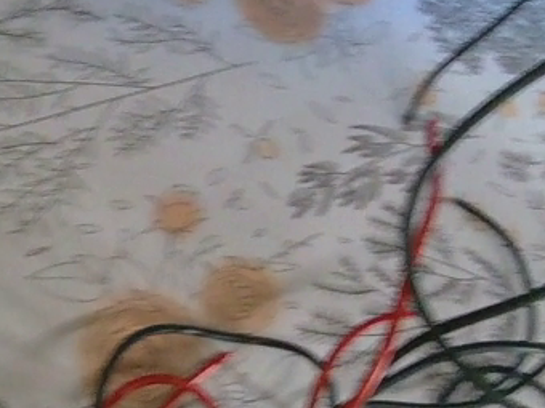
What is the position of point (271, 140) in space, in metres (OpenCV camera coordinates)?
(-0.001, -0.026, 0.259)

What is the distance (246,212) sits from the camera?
24.0cm

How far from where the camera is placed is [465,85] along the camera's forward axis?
0.316 metres

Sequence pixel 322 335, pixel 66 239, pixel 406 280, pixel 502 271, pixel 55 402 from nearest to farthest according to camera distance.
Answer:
pixel 55 402 < pixel 66 239 < pixel 322 335 < pixel 406 280 < pixel 502 271

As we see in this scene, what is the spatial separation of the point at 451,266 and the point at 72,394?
6.34 inches

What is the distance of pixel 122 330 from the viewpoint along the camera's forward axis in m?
0.202

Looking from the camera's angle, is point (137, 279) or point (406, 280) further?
point (406, 280)

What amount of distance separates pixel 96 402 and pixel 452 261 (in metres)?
0.157

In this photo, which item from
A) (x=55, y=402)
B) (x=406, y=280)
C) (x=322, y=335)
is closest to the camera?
(x=55, y=402)

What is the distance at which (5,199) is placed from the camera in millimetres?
206

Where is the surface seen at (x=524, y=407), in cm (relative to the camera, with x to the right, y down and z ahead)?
(9.9, 8.1, 25.0)

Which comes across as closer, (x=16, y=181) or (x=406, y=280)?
(x=16, y=181)

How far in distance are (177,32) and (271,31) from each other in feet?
0.144

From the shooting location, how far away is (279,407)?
21.2cm

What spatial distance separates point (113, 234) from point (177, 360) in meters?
0.050

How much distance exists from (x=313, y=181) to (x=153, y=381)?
0.105 m

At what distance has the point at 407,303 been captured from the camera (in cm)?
24.8

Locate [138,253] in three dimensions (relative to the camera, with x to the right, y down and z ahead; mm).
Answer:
(-47, 18, 216)

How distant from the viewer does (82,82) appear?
236 mm

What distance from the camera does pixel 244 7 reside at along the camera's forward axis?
0.930 ft

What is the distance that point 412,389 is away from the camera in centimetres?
23.5
